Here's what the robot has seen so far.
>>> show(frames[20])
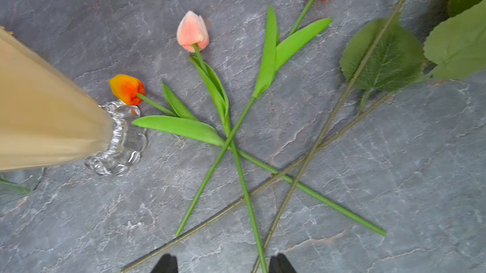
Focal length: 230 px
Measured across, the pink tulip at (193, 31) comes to 4 cm.
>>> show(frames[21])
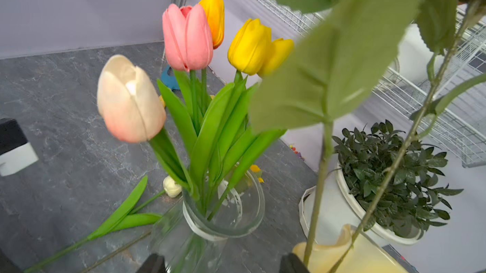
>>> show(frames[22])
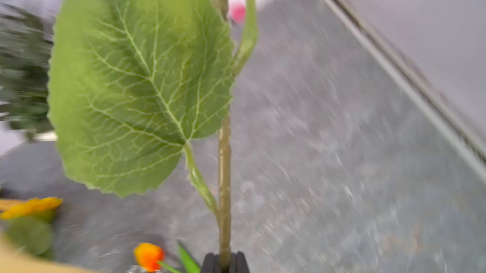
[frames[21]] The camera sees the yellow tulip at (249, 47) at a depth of 21 cm.
